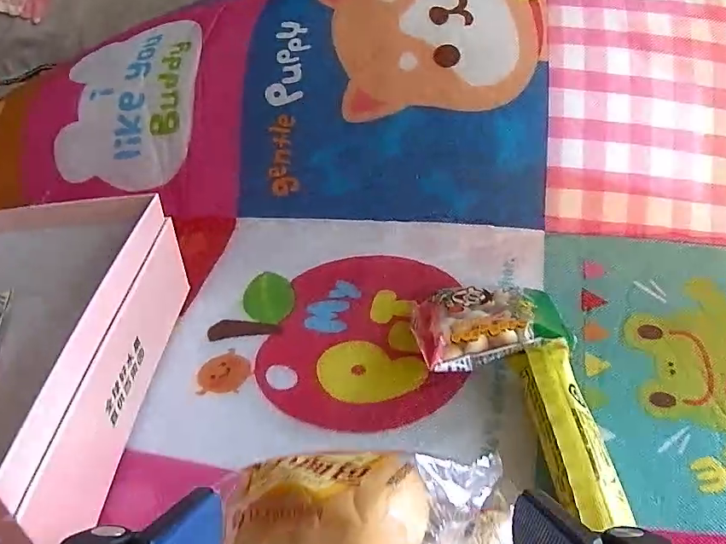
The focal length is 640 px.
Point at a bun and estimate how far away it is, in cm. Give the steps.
Location: (321, 521)
Endpoints: (237, 523), (427, 523)
Apparent size = 427 - 237 = 190 px
Real size: about 6.2 cm
Distance = focal length * real size / apparent size = 640 * 6.2 / 190 = 20.9 cm
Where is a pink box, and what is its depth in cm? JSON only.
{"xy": [22, 471], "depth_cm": 20.1}
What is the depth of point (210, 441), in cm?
28.8
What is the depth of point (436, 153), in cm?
37.9
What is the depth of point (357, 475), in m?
0.202
